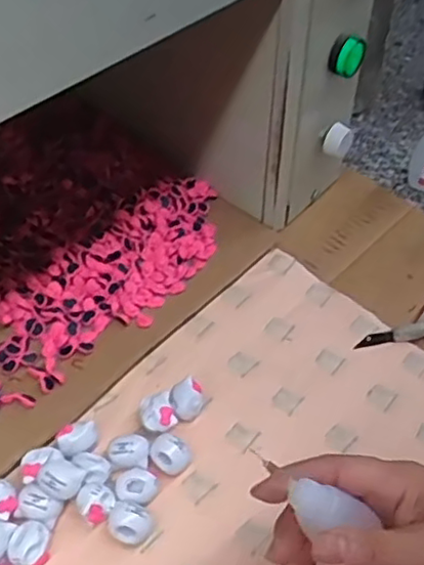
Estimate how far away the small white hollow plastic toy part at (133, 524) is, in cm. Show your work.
Edge pixels: (107, 524), (154, 524)
Real size: about 2.8 cm
Apparent size = 154 - 107 = 47 px
Focal length: about 690 px
Depth = focal length * real size / apparent size = 690 * 2.8 / 47 = 41.1 cm
